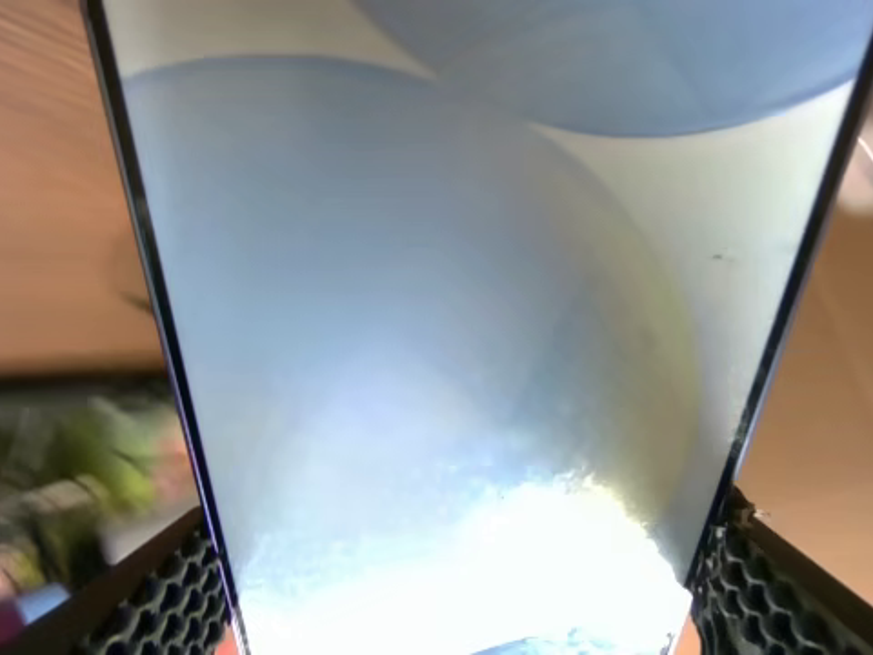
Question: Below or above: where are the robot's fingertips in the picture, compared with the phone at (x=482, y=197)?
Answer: Below

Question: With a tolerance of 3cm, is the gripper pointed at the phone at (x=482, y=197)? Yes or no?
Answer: No

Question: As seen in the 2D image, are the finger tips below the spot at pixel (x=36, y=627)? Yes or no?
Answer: No

